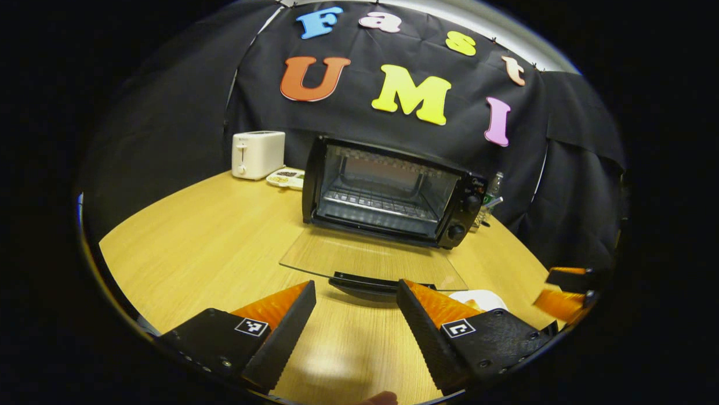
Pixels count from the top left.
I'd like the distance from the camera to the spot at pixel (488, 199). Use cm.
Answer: 54.6cm
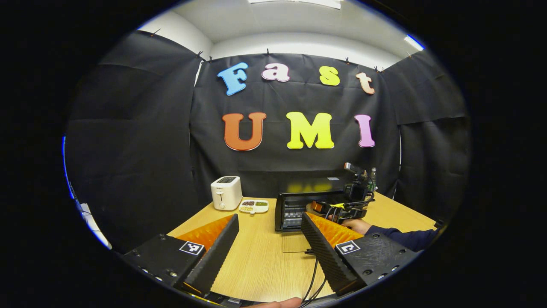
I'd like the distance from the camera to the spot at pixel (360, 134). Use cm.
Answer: 87.6cm
